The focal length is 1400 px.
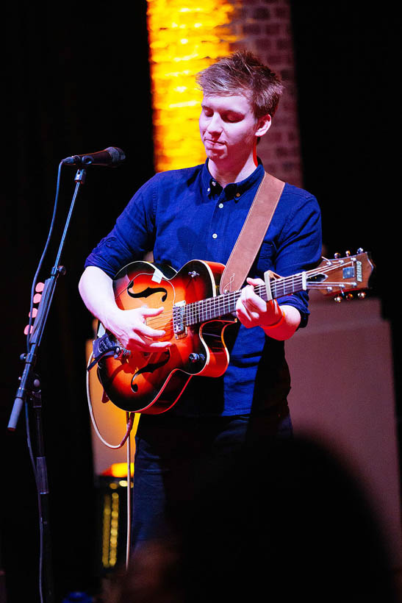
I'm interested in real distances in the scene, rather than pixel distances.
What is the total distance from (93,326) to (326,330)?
136cm

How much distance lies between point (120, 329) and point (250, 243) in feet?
1.93

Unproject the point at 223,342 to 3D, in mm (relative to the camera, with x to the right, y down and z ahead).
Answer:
(77, 138, 4727)

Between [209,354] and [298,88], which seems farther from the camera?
[298,88]

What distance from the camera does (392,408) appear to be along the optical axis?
8484mm

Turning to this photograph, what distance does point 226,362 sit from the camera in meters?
4.60

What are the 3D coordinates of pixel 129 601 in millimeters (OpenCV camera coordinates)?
(-81, 340, 1584)

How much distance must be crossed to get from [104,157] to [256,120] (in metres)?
0.63

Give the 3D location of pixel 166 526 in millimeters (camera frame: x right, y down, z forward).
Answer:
(-48, 311, 1935)

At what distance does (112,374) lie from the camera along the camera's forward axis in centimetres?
533

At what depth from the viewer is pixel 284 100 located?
8828 mm

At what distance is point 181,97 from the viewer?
8.43 metres

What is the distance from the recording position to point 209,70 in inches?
191

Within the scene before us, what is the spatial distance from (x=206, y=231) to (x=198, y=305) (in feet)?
1.43

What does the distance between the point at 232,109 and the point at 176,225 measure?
0.56m

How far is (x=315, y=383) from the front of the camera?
8.04 m

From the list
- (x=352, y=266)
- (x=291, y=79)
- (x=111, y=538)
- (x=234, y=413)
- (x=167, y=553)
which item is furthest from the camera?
(x=291, y=79)

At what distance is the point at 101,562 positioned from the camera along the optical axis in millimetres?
7277

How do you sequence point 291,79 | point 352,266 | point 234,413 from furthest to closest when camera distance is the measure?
1. point 291,79
2. point 234,413
3. point 352,266

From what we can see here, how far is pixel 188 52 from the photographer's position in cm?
850

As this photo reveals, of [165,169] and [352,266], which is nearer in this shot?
[352,266]

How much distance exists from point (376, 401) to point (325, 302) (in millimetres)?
670

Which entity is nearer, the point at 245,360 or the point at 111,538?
the point at 245,360
